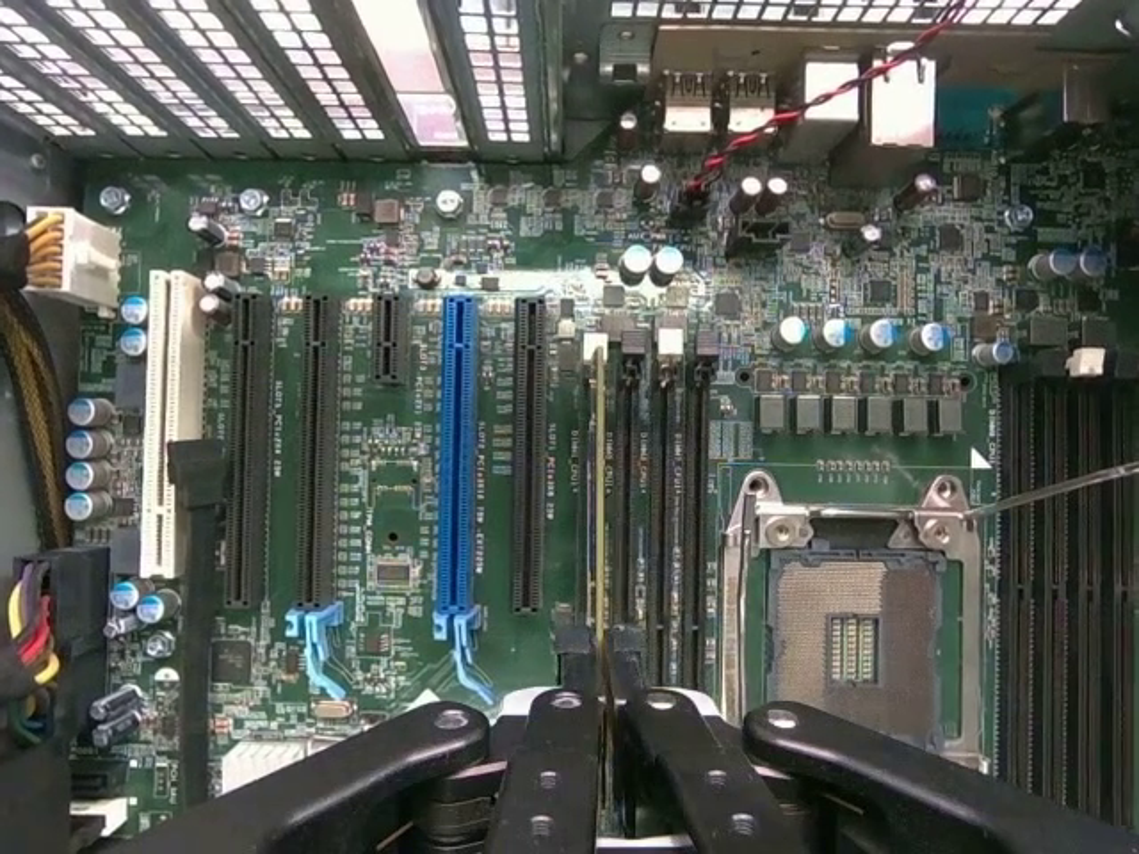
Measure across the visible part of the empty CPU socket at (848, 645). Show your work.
Real span ~ 4.9 cm
Opposite edges: (774, 644), (939, 648)
Span in the image = sqrt((939 - 774)**2 + (648 - 644)**2) = 165 px
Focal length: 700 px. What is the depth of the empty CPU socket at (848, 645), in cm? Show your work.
Distance = focal length * real span / span in the image = 700 * 4.9 / 165 = 20.8 cm
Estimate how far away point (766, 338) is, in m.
0.208
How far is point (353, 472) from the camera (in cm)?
20.7
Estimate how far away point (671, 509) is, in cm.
20.5
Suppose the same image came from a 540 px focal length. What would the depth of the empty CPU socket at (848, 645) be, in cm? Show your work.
Distance = focal length * real span / span in the image = 540 * 4.9 / 165 = 16.0 cm
